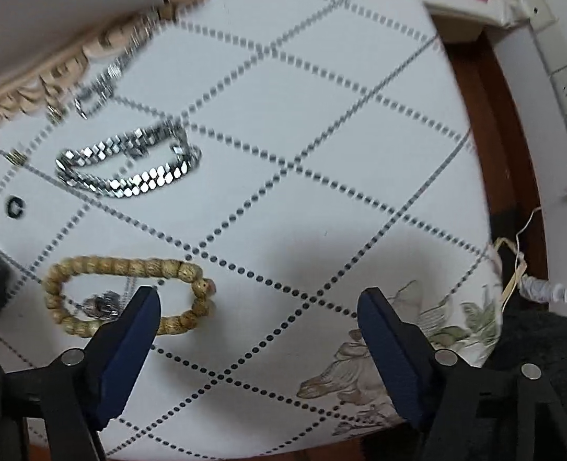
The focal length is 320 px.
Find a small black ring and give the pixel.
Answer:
(15, 208)

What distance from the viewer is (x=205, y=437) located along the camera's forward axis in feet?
0.499

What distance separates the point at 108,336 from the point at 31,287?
0.386 feet

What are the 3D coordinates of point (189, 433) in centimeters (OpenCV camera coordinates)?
(-5.0, 11.6, 15.1)

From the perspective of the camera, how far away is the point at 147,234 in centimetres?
15.1

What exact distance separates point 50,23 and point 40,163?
3.51 inches

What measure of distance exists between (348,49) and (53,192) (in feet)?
0.615

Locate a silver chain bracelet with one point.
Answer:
[130,166]

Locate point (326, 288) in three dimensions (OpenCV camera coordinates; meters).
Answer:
(0.022, 0.029, 0.159)

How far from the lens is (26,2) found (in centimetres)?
10.0

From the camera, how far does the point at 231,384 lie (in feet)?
0.506

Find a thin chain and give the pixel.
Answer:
(99, 88)

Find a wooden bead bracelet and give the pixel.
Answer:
(120, 268)

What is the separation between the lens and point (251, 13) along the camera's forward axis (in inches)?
6.18

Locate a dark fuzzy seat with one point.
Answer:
(548, 359)

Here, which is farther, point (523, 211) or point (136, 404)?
point (523, 211)

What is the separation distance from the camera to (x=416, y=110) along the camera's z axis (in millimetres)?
165

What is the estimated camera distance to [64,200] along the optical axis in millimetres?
146

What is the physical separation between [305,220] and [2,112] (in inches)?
8.19

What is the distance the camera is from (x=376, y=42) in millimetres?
163
